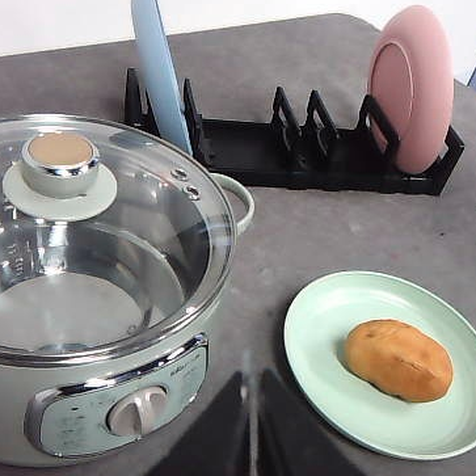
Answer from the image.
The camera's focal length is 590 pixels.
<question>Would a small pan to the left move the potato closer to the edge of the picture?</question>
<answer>Yes</answer>
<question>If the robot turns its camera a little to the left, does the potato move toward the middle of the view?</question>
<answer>No</answer>
